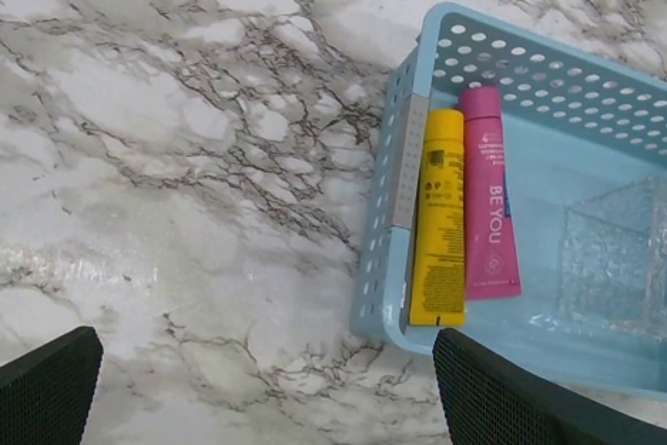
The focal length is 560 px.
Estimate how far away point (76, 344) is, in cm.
13.4
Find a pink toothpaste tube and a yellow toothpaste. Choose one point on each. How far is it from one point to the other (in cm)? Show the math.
Pink toothpaste tube: pixel (490, 253), depth ≈ 39.9 cm
Yellow toothpaste: pixel (436, 295), depth ≈ 38.4 cm
Difference in the image plane ≈ 5.2 cm
Depth difference = 39.9 − 38.4 = 1.5 cm
Distance = √(difference in the image plane² + depth difference²) = √(5.2² + 1.5²) = 5.4 cm
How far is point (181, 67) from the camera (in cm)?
36.8
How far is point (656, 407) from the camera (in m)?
0.445
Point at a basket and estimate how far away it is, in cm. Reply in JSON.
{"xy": [595, 127], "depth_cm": 43.1}
